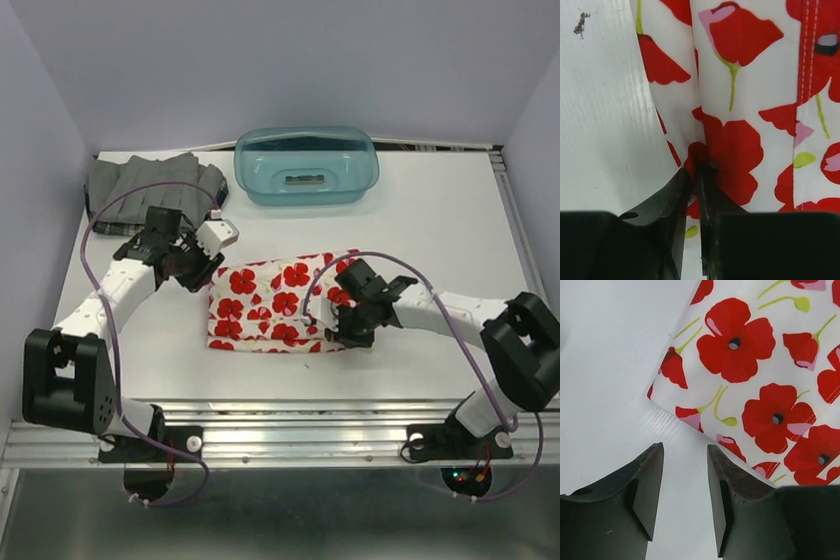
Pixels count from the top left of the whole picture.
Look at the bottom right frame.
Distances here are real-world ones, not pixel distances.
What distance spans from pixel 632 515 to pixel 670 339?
18.0 centimetres

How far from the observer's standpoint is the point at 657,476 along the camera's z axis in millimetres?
136

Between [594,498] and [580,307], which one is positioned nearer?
[594,498]

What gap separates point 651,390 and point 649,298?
8.9cm

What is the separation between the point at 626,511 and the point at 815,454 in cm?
18.0

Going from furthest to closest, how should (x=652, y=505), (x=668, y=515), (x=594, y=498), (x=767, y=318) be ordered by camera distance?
(x=668, y=515), (x=767, y=318), (x=652, y=505), (x=594, y=498)

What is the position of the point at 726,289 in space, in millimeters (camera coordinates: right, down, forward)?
(22, -107, 187)

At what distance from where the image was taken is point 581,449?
0.825ft

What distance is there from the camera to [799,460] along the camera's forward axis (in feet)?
0.67

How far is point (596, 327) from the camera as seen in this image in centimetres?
22.4

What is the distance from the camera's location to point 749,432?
0.20m

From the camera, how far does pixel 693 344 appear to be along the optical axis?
0.19m

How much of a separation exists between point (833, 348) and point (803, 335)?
0.087ft

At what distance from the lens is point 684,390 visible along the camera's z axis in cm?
19.8

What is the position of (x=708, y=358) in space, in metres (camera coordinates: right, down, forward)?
(0.007, -0.053, 0.195)

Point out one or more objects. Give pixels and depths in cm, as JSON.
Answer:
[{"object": "table", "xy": [592, 396], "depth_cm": 23.9}]

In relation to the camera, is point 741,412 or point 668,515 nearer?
point 741,412

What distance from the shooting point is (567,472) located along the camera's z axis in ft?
0.85
